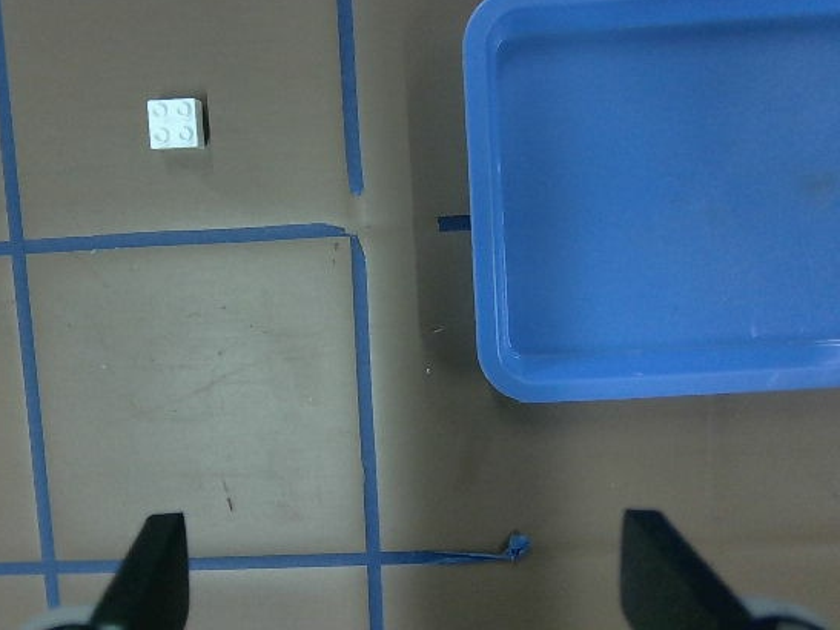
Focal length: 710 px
1. Compared with the small white block located at column 175, row 126, is the large shallow blue plastic tray located at column 653, row 116 further right or left in the photo?
Right.
2. Determine whether a 24 centimetres forward translation of the gripper moves the fingertips beyond the point level with the large shallow blue plastic tray located at column 653, row 116.
No.
3. Should the gripper move up or down in the image if it needs to get away from the small white block located at column 175, row 126?
Down.
